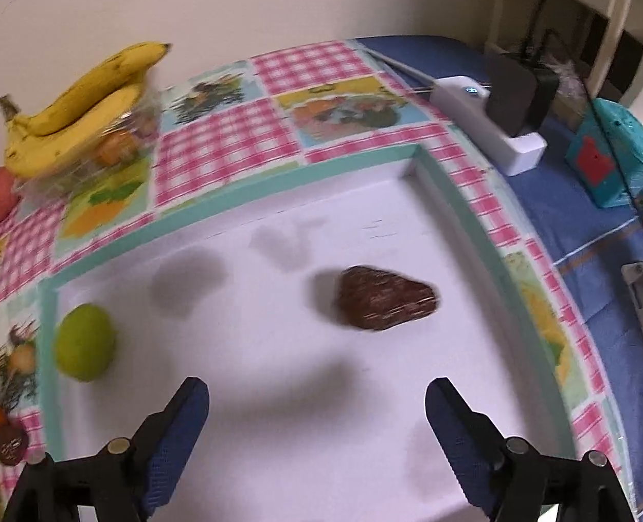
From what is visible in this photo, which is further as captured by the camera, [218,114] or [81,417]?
[218,114]

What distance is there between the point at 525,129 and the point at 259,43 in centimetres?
33.6

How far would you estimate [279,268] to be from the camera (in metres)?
0.189

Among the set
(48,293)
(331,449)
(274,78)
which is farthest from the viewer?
(274,78)

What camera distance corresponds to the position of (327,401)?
0.494 feet

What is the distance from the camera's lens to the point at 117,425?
14.6 cm

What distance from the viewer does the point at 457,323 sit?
165 mm

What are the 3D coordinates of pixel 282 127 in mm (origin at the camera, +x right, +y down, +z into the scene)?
(-32, -115, 253)

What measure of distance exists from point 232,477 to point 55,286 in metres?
0.187

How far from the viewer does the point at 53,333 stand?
162 millimetres

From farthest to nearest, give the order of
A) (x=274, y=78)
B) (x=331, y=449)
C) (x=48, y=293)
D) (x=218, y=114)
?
(x=274, y=78) > (x=218, y=114) > (x=48, y=293) > (x=331, y=449)

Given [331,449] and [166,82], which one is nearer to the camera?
[331,449]

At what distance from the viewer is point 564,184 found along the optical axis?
0.218 meters

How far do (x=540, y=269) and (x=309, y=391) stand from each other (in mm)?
173

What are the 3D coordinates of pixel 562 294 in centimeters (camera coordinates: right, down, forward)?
(16.7, 1.8, 17.1)

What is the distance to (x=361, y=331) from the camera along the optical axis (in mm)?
167

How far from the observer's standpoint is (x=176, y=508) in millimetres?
122

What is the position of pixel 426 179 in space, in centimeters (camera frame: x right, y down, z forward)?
(7.0, -5.7, 20.1)

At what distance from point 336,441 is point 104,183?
305mm

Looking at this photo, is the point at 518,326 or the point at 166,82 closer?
the point at 518,326

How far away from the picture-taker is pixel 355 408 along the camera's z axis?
148 millimetres

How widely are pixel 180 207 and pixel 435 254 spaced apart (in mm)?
181

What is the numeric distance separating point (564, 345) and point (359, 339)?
138 millimetres
